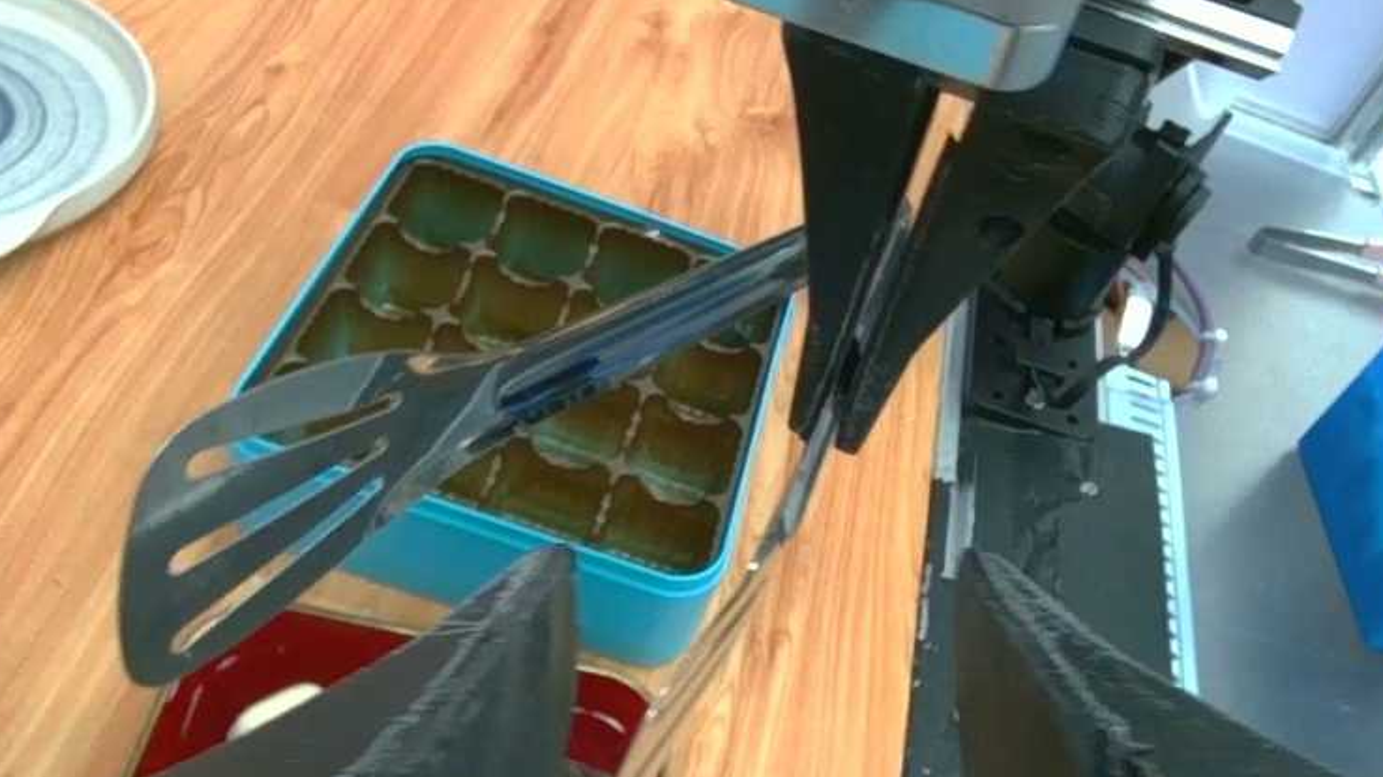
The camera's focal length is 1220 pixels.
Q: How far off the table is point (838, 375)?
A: 9.4 in
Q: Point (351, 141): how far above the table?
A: 0.0 in
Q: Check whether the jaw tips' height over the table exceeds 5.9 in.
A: yes
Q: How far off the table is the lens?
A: 16.2 in
